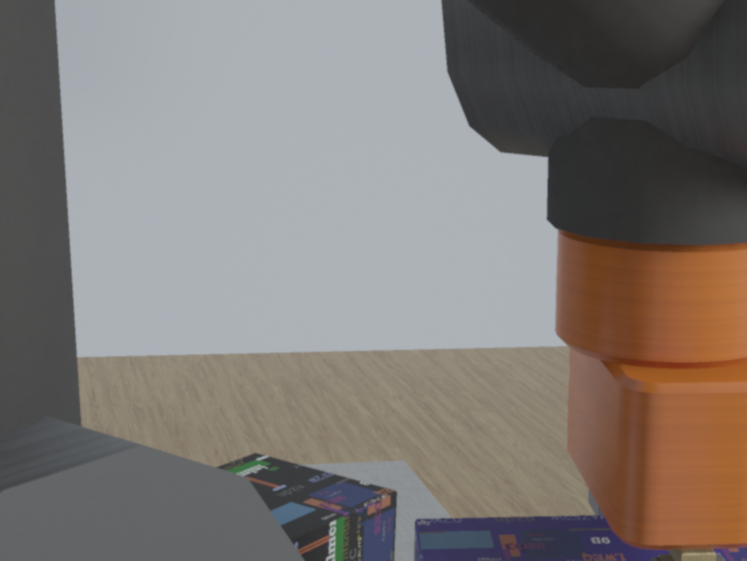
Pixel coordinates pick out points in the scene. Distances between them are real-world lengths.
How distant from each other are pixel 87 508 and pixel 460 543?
319 mm

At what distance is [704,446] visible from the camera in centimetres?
41.7

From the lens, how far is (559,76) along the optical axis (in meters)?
0.415

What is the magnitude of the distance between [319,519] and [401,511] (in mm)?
189

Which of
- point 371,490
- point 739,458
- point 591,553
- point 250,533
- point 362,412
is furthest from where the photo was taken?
point 362,412

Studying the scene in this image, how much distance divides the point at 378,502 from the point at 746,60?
36.7cm

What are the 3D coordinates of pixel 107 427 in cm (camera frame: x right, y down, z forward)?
(-79.9, 44.2, 413.6)

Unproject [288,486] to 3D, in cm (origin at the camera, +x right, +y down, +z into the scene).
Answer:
(-4.3, 10.5, 70.0)

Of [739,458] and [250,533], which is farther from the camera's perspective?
[739,458]

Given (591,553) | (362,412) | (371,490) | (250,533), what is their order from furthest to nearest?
(362,412) > (371,490) > (591,553) > (250,533)

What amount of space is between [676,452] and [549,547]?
0.081 metres

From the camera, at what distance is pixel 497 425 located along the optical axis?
4306 millimetres

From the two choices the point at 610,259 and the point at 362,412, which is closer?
the point at 610,259

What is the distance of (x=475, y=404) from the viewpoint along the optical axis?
4538mm

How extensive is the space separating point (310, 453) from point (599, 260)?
3.575m

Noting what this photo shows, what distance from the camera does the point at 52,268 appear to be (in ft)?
0.645

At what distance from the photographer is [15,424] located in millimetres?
188

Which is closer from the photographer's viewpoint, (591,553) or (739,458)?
(739,458)

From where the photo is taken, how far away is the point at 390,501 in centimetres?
69.7

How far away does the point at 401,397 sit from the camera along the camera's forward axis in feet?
15.034

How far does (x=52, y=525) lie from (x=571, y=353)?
34.4 cm

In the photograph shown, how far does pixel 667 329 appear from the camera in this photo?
425mm

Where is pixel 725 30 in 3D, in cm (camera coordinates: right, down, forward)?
(9.7, -6.9, 37.9)
